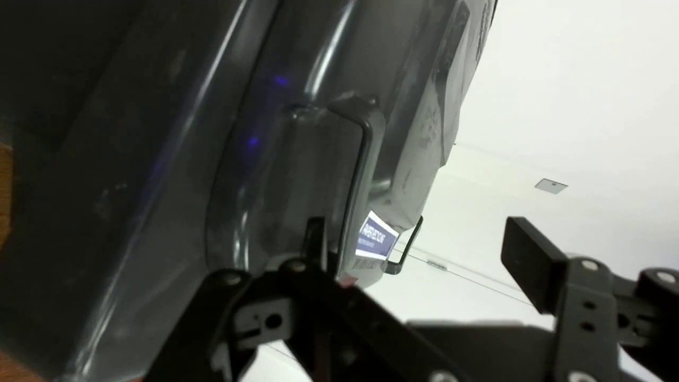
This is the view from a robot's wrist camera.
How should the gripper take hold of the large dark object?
Close the jaws firmly around the bar of its handle without scraping the surface beside it.
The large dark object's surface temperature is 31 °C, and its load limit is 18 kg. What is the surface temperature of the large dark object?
31 °C
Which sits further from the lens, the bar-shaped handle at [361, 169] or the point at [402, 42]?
The point at [402, 42].
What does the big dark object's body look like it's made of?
It looks like smooth, slightly shiny hard plastic.
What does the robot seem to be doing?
Reaching for a handle
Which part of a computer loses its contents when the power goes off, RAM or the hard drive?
RAM
